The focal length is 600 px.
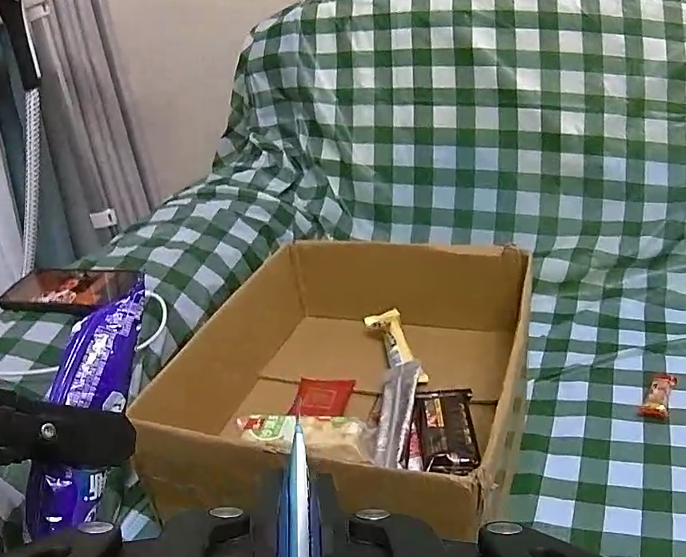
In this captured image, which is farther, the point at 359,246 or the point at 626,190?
the point at 626,190

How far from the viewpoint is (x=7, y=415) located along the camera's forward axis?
0.147 metres

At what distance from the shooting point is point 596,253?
0.723 meters

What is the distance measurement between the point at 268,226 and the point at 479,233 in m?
0.293

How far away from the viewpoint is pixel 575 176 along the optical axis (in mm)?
761

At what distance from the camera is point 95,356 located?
0.631ft

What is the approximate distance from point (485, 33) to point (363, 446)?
0.593m

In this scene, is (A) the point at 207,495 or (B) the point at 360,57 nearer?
(A) the point at 207,495

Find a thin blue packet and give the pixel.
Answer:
(299, 506)

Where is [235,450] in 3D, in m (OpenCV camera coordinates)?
(-0.072, 0.115, 0.387)

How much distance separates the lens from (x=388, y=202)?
875 mm

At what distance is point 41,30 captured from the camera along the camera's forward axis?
84.9 cm

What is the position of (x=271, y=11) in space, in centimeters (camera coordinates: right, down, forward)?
(-12.3, -49.6, 102.4)

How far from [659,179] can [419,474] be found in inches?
23.06

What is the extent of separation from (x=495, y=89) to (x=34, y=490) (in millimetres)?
768

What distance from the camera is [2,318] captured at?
0.550 metres

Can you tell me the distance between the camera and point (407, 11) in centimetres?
80.9

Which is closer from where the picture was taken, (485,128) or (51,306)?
(51,306)
